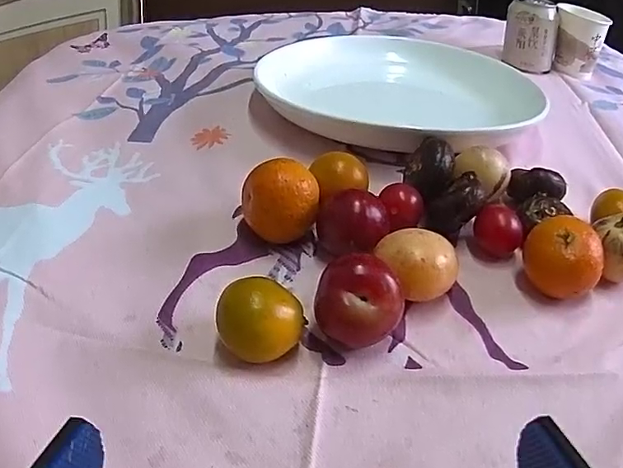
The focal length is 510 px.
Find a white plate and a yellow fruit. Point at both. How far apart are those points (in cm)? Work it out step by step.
White plate: pixel (387, 94), depth ≈ 44.4 cm
Yellow fruit: pixel (259, 317), depth ≈ 20.7 cm
Offset in the image plane ≈ 21.0 cm
Depth offset = 44.4 − 20.7 = 23.7 cm
Distance = √(offset in the image plane² + depth offset²) = √(21.0² + 23.7²) = 31.7 cm
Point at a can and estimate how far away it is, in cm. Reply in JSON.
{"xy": [533, 19], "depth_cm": 49.7}
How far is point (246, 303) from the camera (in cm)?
20.9
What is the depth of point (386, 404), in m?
0.21
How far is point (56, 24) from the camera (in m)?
1.10
